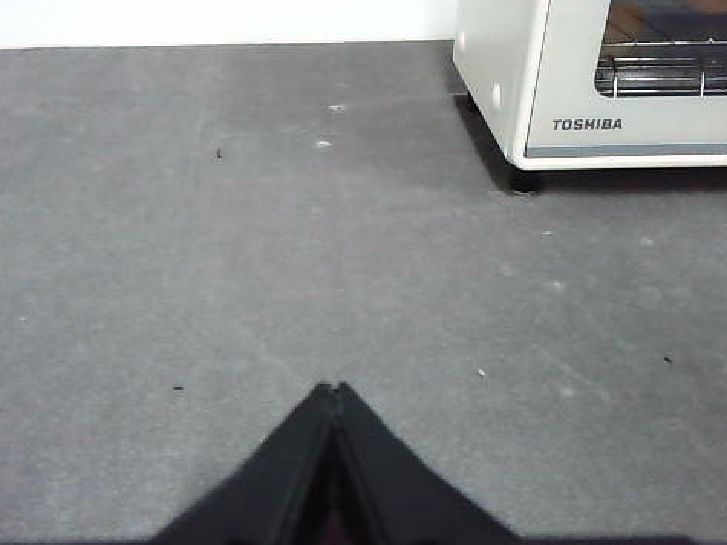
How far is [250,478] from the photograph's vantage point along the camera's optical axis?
92 mm

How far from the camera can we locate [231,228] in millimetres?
405

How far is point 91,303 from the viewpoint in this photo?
0.34 m

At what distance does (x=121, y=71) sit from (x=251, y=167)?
0.25 metres

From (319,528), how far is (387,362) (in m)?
0.21

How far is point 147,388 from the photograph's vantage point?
29.4 centimetres

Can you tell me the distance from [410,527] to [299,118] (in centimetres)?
49.3

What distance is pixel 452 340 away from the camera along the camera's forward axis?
12.89 inches

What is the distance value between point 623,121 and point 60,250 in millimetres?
329

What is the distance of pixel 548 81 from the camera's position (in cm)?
39.4

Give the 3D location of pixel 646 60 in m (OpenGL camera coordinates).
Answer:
(0.156, 0.117, -0.392)

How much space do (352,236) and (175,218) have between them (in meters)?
0.11

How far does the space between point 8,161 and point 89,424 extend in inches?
10.83

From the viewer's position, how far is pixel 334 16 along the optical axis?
2.348 ft

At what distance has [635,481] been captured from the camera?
0.26m

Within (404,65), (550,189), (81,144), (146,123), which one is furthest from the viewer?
(404,65)

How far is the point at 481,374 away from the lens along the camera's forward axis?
309 mm

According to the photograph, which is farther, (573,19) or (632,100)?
(632,100)

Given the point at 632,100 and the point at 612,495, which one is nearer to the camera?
the point at 612,495

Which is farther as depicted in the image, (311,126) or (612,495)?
(311,126)

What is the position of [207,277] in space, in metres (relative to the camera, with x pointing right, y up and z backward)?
(-0.082, -0.003, -0.363)

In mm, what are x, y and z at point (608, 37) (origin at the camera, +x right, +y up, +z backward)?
(132, 127, -382)

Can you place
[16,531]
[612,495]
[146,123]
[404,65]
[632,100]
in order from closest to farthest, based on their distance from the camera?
[16,531] → [612,495] → [632,100] → [146,123] → [404,65]
